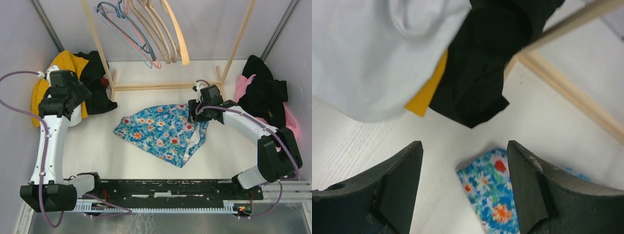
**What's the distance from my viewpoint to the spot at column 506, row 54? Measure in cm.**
30.1 centimetres from the camera.

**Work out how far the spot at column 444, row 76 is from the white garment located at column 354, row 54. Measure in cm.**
I get 10.9 centimetres.

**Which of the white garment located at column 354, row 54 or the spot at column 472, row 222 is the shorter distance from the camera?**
It looks like the white garment located at column 354, row 54 is nearer.

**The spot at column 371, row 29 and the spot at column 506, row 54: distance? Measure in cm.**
It's about 17.7 centimetres.

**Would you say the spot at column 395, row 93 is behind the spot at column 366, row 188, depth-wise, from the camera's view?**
Yes.

